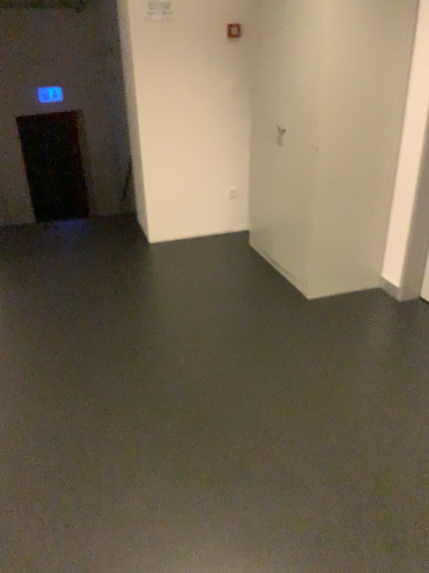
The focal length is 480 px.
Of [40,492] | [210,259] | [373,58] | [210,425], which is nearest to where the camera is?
[40,492]

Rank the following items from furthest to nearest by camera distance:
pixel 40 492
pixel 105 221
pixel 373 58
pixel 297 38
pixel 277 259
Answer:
pixel 105 221, pixel 277 259, pixel 297 38, pixel 373 58, pixel 40 492

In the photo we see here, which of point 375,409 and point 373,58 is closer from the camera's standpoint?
point 375,409

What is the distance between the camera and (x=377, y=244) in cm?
297

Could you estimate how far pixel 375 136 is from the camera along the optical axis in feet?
8.75

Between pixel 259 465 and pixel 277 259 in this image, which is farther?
pixel 277 259

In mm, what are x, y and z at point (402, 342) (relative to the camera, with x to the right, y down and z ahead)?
(995, 328, 2541)

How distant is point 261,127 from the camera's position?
328 centimetres

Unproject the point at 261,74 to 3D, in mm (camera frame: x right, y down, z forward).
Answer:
(313, -1348, 3150)

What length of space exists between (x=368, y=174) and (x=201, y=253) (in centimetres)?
141

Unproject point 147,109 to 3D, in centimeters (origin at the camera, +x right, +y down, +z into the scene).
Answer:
(-48, -124, 350)

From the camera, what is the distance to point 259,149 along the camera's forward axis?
133 inches

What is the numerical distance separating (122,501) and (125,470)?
140 mm

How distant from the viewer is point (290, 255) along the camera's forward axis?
3.11m

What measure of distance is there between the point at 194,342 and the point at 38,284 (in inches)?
51.5

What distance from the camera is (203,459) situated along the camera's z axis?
6.00ft

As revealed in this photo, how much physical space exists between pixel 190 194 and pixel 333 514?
9.10ft

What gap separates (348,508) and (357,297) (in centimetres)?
159

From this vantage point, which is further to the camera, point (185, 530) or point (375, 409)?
point (375, 409)

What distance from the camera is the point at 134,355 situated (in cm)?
247

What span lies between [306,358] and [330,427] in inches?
19.4

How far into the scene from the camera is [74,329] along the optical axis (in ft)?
8.87

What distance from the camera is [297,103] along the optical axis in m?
2.74
